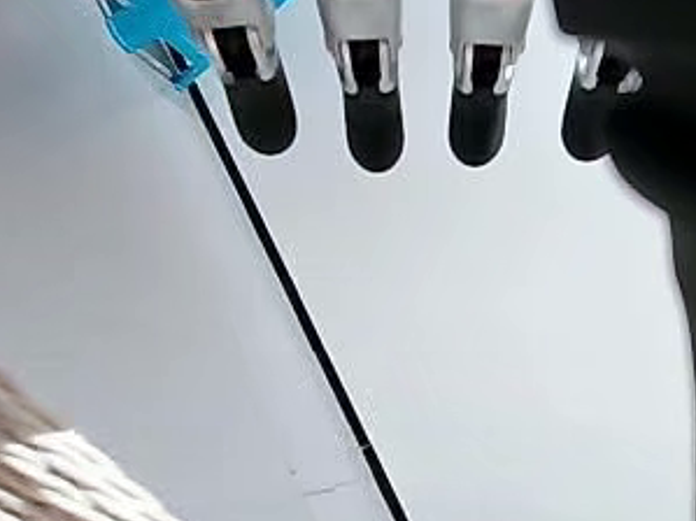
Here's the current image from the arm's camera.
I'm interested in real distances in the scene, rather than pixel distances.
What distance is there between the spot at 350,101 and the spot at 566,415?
142.6 cm
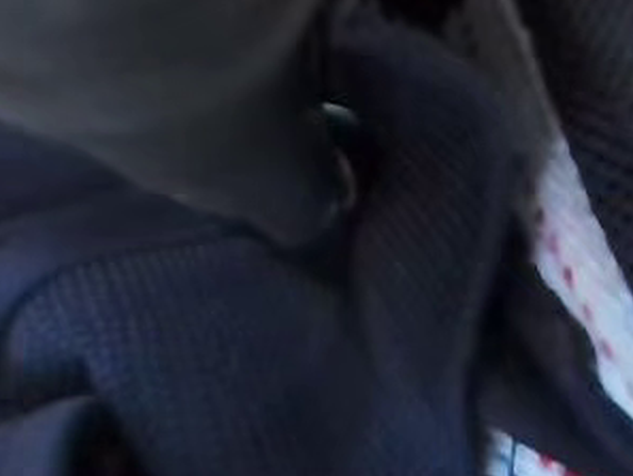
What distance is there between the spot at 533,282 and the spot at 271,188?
3.0 cm
